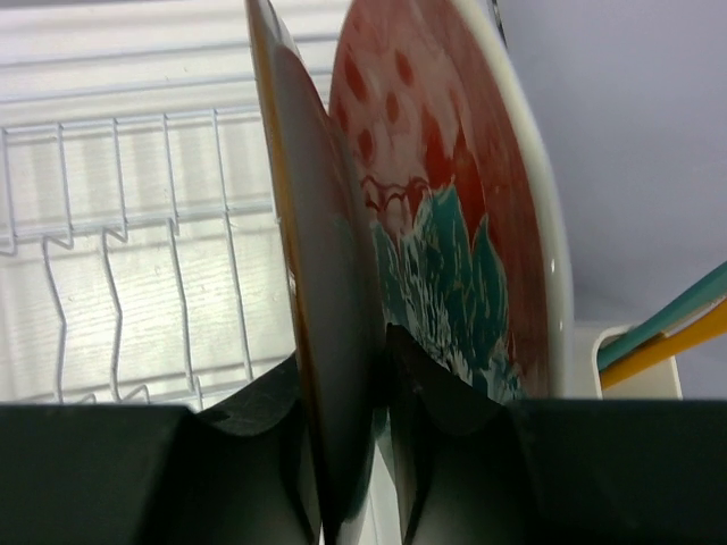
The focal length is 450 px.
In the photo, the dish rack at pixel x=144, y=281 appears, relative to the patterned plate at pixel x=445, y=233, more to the left.
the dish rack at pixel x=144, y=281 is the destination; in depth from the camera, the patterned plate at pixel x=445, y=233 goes farther
